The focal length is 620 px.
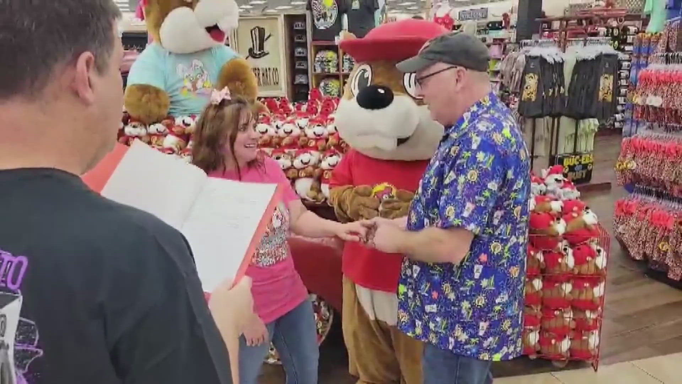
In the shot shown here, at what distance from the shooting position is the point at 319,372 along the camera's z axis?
303 centimetres

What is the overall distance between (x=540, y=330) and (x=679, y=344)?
92cm

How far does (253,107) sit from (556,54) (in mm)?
4948

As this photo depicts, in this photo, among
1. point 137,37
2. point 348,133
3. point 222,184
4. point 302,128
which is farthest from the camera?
point 137,37

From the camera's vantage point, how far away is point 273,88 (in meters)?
7.28

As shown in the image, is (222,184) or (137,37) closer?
(222,184)

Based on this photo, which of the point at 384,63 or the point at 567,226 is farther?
the point at 567,226

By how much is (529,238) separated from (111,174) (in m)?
2.25

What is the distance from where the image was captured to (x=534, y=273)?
2.88 m

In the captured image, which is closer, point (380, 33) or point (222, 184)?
point (222, 184)

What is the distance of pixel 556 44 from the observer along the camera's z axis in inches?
257

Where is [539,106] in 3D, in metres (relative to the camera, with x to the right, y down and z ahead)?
(2.01, -0.86, 6.27)

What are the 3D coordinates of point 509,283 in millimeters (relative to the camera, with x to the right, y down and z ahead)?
(472, 257, 1730)

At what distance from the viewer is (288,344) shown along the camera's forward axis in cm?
205

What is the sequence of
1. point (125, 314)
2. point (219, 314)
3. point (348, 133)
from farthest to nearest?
point (348, 133) > point (219, 314) > point (125, 314)

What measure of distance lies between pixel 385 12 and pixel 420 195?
5.57m

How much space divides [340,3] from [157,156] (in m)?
6.03

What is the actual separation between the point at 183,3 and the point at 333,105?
955 mm

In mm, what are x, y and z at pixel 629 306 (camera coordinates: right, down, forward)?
(1790, 707, 3836)

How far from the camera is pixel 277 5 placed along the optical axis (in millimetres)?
21859

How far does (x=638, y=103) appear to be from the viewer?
4.38 meters

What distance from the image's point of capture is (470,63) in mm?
1699

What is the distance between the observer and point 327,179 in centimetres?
278
